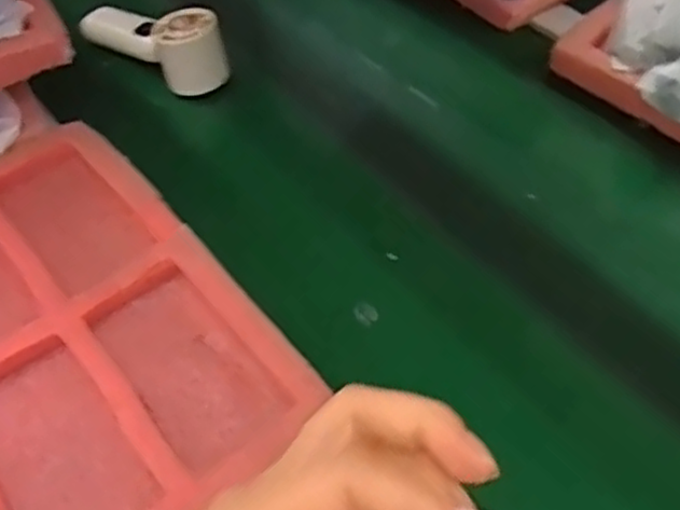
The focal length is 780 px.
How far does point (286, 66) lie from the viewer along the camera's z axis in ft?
2.31

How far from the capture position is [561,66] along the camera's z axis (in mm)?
661

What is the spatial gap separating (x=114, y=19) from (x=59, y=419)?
0.40 m

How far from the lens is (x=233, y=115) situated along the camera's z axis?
702 millimetres

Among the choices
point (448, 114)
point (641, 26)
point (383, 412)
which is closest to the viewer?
point (383, 412)

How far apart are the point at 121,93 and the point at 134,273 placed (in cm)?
26.9

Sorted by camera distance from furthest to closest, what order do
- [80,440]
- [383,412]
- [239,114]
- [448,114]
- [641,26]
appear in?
[448,114], [239,114], [641,26], [80,440], [383,412]

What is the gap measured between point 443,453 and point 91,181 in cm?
41.5

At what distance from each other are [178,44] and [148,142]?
114 mm

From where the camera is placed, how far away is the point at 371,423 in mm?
246

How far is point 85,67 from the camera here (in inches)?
28.49

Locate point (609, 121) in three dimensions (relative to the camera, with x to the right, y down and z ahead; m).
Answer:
(0.222, -0.113, 0.674)

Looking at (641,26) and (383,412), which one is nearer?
(383,412)

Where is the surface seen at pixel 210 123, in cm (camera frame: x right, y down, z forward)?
(-11.9, -12.0, 70.1)

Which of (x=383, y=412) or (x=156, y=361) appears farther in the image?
(x=156, y=361)

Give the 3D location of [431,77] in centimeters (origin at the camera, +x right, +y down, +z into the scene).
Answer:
(8.8, -17.5, 76.9)

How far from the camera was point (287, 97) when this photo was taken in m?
0.72

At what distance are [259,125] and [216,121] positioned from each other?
41mm

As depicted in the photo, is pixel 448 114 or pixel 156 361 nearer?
pixel 156 361

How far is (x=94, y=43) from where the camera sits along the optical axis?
0.69 m

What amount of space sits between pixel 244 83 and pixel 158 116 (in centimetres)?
8.7

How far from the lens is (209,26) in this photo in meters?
0.65

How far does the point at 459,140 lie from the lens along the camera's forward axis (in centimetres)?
78.8
